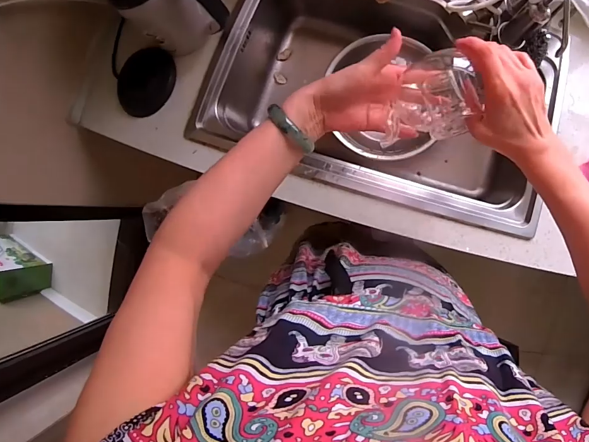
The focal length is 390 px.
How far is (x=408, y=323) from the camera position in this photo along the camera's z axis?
0.394 meters

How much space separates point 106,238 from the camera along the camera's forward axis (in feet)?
5.041

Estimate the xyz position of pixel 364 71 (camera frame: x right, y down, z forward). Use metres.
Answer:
(0.066, -0.148, 0.362)

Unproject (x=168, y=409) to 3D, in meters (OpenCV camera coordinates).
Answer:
(-0.088, 0.122, 0.223)

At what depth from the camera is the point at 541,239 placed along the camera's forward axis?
61.1 cm

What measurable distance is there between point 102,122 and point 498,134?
30.27 inches

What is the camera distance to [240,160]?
1.266ft

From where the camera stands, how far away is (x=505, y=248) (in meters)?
0.623

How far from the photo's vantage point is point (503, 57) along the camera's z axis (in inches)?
11.90

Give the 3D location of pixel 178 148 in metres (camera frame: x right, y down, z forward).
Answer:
(-0.228, -0.129, 0.718)

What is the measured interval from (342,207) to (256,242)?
0.538 feet

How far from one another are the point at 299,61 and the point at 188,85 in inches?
13.02

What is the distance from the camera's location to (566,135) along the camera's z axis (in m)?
0.595

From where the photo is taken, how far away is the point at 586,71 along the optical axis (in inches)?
23.56

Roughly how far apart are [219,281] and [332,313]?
1396mm

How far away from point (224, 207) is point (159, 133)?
420 millimetres

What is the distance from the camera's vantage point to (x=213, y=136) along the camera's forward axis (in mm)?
713

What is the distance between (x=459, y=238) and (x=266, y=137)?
1.394 ft
